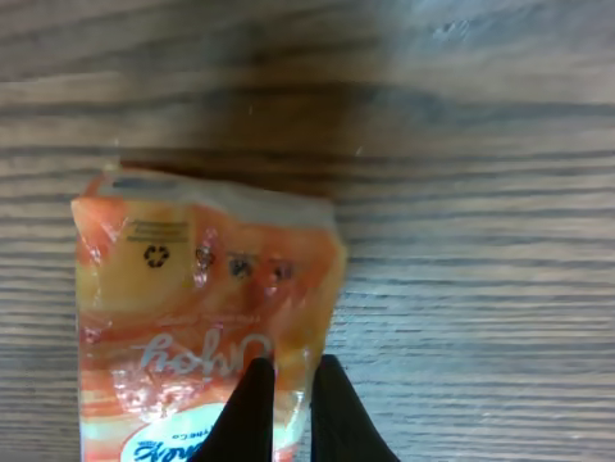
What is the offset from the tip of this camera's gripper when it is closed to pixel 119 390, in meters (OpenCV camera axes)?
(-0.039, 0.005, 0.003)

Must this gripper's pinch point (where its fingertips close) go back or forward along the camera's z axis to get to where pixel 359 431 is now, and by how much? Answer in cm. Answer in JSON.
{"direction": "back", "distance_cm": 3.3}

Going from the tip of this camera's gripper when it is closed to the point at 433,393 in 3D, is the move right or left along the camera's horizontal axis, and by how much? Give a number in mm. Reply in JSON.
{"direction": "right", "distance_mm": 42}

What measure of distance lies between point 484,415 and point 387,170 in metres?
0.078

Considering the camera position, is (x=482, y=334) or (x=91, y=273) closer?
(x=91, y=273)

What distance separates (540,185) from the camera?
0.312ft

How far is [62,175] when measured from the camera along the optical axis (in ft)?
0.325

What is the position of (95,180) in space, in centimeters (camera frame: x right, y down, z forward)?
(-5.0, -1.2, 9.5)

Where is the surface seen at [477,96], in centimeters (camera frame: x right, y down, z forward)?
(3.5, -2.8, 8.9)

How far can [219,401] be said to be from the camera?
9.8 cm

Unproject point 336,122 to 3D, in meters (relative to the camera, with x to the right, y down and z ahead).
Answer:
(0.006, -0.024, 0.092)

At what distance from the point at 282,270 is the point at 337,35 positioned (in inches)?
1.98

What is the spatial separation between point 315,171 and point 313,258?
0.020m

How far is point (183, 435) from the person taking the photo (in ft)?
0.332

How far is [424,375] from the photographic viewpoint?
117 millimetres

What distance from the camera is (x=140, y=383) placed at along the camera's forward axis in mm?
97

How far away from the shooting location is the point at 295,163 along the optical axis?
0.314 ft

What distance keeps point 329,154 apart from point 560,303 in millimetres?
69

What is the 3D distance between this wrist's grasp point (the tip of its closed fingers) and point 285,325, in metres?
0.012

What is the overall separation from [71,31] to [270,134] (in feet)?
0.158

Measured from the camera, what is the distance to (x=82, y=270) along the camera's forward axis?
9.1 centimetres

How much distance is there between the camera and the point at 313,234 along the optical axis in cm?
9.3

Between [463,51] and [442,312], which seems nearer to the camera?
[463,51]

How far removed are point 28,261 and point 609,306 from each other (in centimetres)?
15.1

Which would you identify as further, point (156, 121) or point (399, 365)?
point (399, 365)
